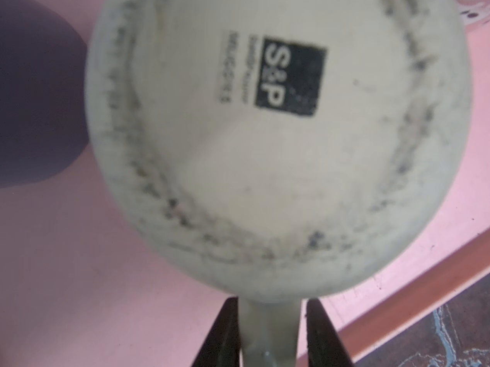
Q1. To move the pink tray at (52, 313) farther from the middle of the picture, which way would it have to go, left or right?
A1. Left.

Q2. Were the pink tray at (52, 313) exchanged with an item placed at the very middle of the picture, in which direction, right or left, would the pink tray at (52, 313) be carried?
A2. Right.

